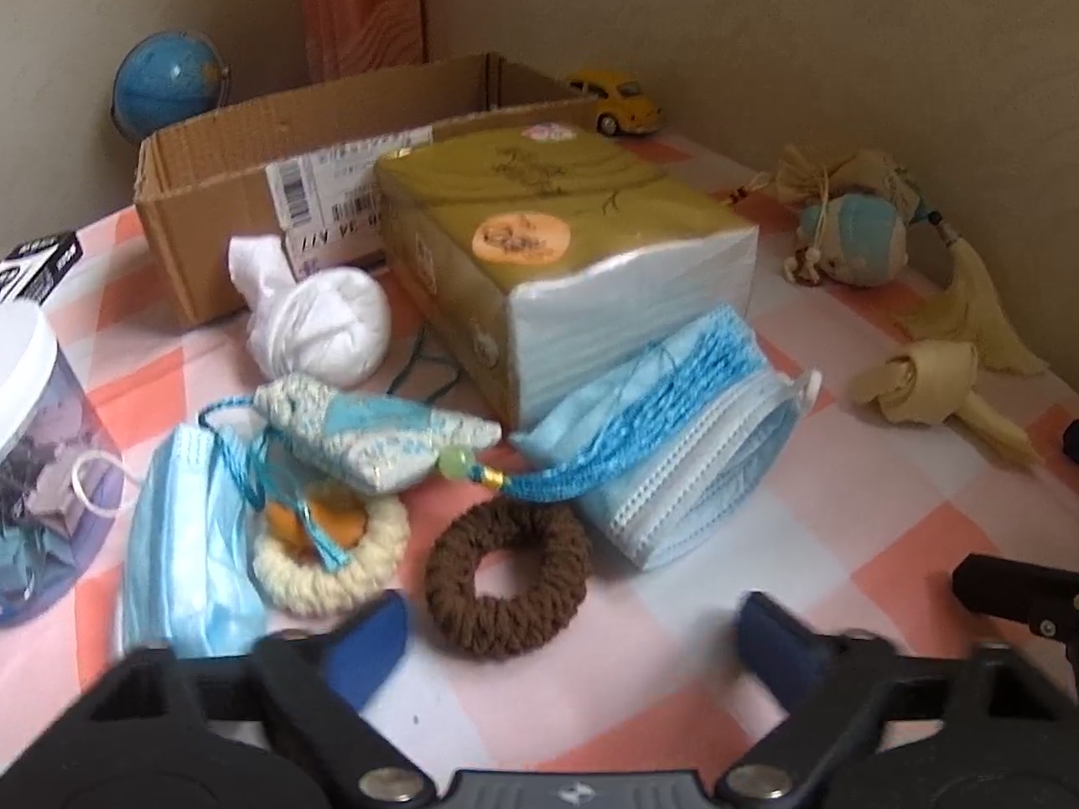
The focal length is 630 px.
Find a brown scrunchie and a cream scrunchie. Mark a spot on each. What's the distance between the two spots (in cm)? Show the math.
Brown scrunchie: pixel (482, 624), depth ≈ 14.3 cm
Cream scrunchie: pixel (305, 591), depth ≈ 14.9 cm
Offset across the image ≈ 4.8 cm
Depth offset = 14.9 − 14.3 = 0.6 cm
Distance = √(offset across the image² + depth offset²) = √(4.8² + 0.6²) = 4.8 cm
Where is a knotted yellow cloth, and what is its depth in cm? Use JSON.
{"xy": [925, 386], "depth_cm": 19.4}
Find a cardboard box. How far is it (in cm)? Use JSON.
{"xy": [282, 163], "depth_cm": 21.7}
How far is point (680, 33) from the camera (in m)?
0.383
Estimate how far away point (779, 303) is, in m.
0.264
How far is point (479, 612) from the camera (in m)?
0.146
